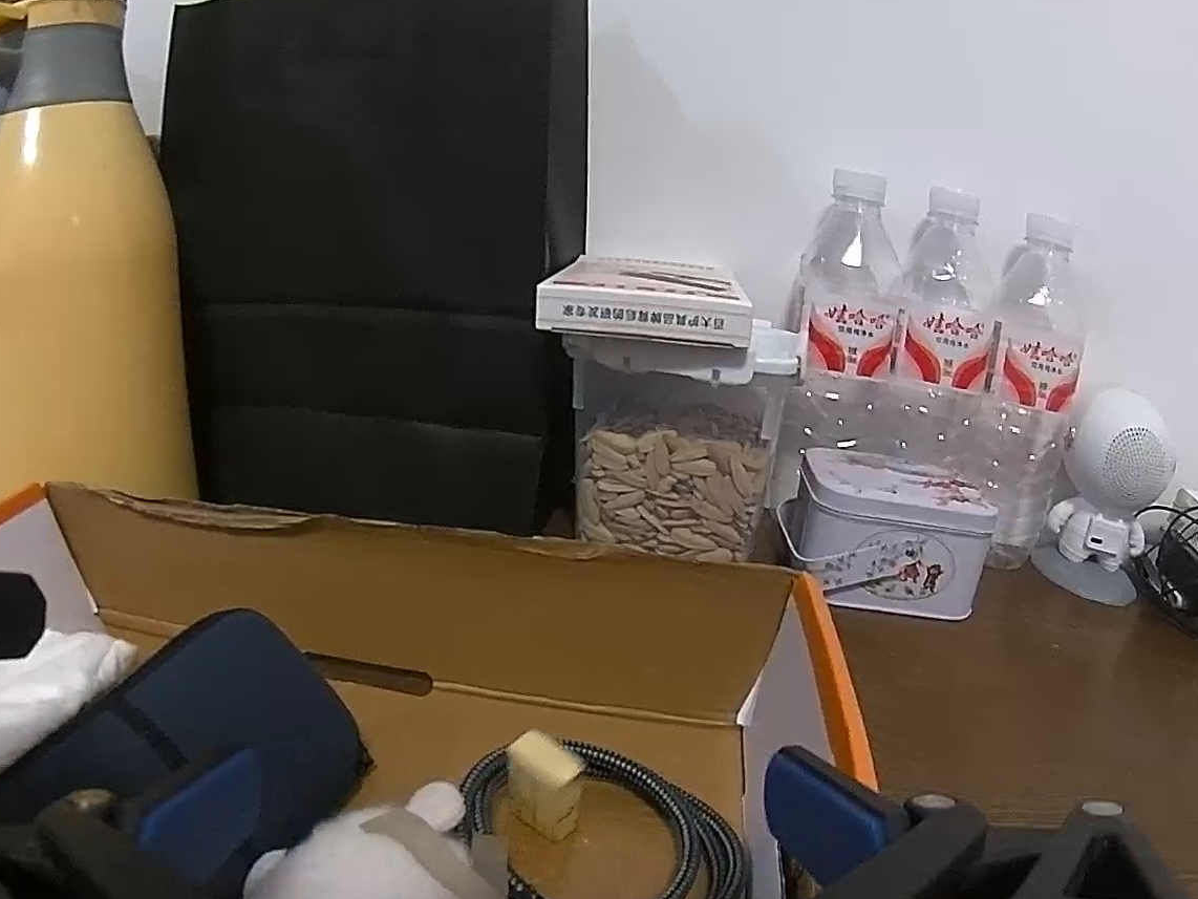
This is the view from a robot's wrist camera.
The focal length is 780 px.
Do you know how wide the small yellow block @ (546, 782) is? About 2.6 cm.
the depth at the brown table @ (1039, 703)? It's about 30.4 cm away.
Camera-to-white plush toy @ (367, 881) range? Maybe 15.9 cm.
